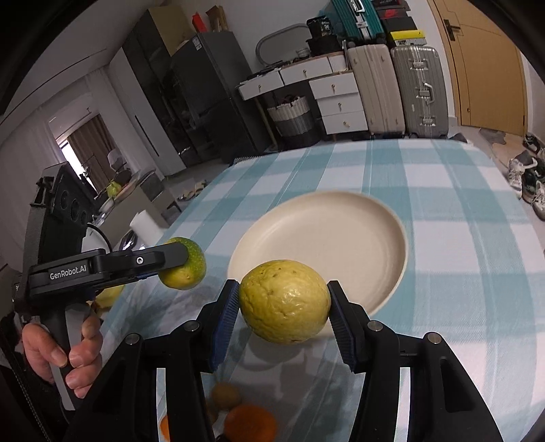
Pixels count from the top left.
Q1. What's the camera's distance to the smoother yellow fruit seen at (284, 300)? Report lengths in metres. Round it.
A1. 0.09 m from the camera.

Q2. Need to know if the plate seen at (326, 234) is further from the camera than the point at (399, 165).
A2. No.

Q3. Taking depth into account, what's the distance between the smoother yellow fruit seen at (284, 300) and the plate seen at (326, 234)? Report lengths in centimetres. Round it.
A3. 18 cm

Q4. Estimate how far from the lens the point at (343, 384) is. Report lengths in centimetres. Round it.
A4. Its depth is about 14 cm.

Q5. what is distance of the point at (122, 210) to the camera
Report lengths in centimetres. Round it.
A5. Around 96 cm.

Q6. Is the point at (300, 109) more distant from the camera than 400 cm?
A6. No.

